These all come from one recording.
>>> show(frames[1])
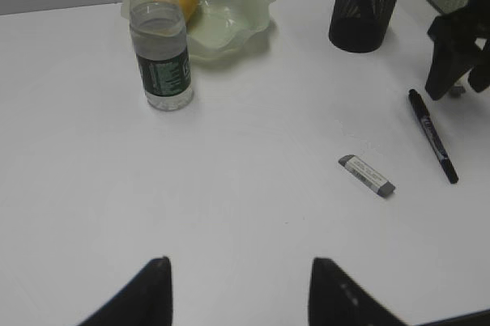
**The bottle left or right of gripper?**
left

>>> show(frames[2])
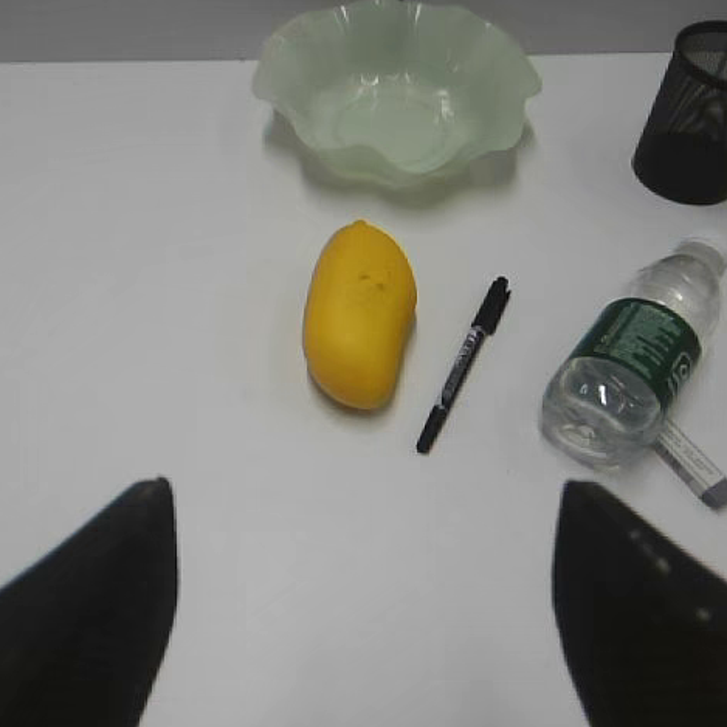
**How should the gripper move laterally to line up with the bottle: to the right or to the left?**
right

